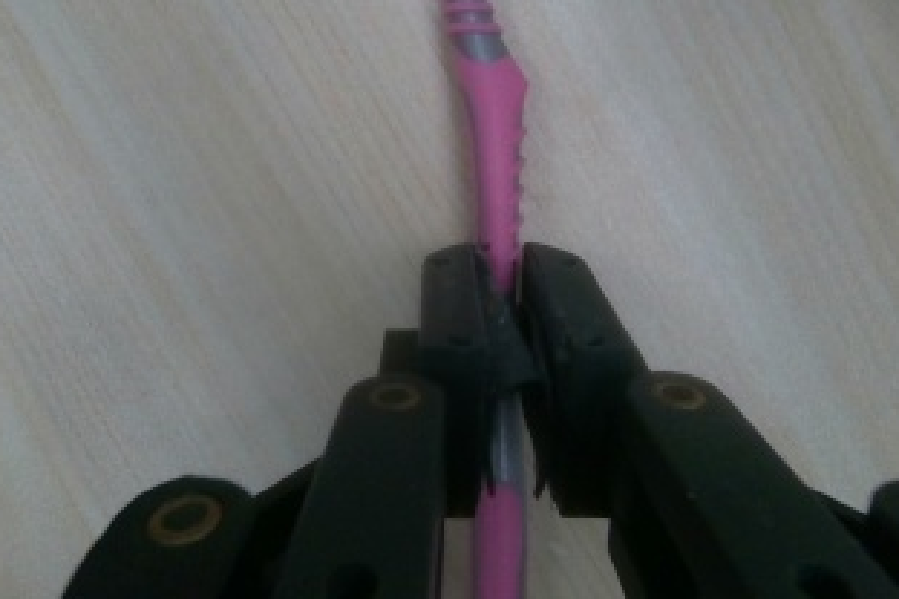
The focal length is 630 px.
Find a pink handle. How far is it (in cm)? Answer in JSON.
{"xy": [494, 82], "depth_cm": 9.4}
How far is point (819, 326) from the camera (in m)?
0.118
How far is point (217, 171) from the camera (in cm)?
11.5
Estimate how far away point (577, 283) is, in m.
0.086
